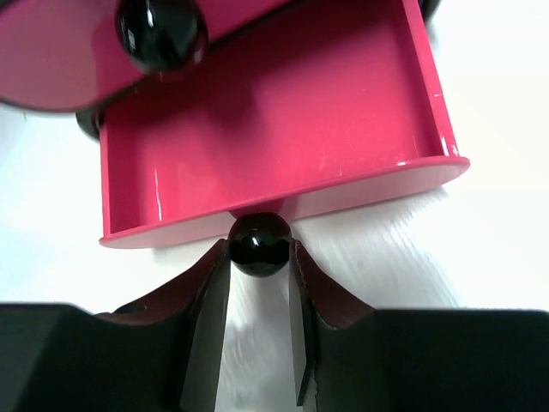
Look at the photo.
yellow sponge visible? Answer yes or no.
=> No
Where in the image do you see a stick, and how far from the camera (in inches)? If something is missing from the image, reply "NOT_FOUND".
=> NOT_FOUND
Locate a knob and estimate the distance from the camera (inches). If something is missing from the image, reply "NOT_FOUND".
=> [259, 262], 5.6 inches
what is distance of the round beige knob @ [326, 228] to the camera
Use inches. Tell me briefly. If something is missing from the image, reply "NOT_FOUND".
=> NOT_FOUND
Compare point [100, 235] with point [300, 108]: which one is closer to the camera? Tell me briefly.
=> That's point [300, 108].
